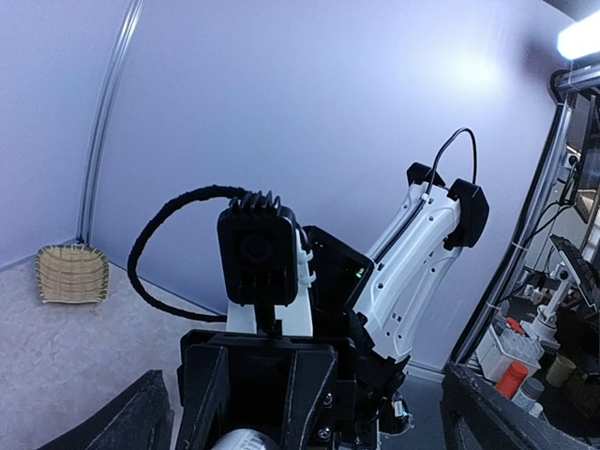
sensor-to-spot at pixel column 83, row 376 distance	38.5 cm
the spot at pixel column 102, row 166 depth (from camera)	74.8 cm
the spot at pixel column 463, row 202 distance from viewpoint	37.8 cm
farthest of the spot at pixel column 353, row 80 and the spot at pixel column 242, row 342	the spot at pixel column 353, row 80
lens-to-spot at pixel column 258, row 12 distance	61.1 cm
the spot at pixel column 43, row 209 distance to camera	61.6 cm
